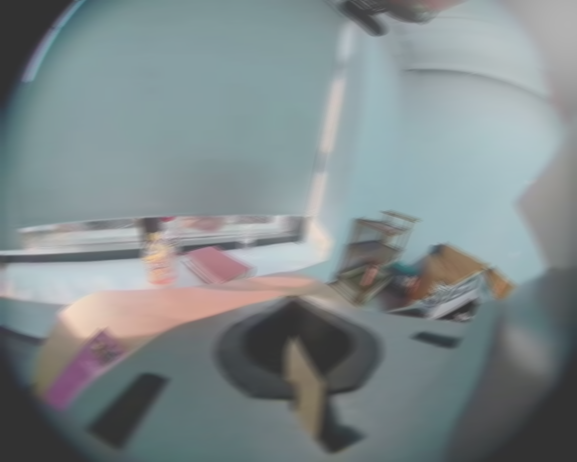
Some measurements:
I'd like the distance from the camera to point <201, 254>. 0.571 m.
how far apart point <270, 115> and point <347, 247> 1.039 m.
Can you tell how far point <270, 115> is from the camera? 0.529 m.
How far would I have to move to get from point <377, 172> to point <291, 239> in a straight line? 0.874 m.
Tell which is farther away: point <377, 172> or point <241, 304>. Point <377, 172>.
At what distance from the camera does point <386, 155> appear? 0.944 m.
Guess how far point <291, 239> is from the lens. 1.051 m.
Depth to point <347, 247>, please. 1.060 m.
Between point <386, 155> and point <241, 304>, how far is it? 1.438 m.
